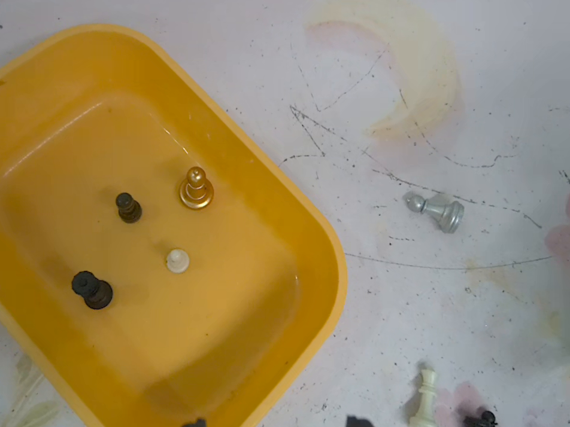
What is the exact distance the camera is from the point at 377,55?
0.375 metres

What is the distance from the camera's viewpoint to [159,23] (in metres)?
0.346

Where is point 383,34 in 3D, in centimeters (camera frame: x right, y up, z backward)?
(9.2, 15.7, -38.2)

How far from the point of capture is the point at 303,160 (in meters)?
0.331

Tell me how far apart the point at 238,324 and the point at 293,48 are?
0.228m

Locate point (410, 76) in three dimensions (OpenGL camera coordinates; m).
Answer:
(0.114, 0.118, -0.373)

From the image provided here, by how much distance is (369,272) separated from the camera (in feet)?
1.026

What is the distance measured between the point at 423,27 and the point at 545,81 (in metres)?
0.129

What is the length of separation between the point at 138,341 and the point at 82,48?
187mm

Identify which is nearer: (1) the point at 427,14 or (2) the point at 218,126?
(2) the point at 218,126

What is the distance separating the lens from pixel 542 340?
1.050 ft

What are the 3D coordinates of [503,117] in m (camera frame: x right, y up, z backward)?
(0.200, 0.083, -0.377)

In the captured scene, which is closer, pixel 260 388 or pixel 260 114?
pixel 260 388

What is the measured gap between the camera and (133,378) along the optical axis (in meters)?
0.260

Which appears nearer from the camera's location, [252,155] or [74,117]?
[252,155]

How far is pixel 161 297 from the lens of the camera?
278 millimetres

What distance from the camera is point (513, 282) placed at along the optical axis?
0.331 m

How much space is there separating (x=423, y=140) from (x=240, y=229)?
0.178 m

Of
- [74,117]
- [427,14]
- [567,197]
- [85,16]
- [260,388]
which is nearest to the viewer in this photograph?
[260,388]

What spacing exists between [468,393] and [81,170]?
0.324 meters

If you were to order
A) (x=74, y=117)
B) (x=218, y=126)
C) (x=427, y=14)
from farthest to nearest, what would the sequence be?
(x=427, y=14) > (x=74, y=117) > (x=218, y=126)

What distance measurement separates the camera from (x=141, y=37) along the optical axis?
0.262 metres

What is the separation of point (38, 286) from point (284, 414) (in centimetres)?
18.3
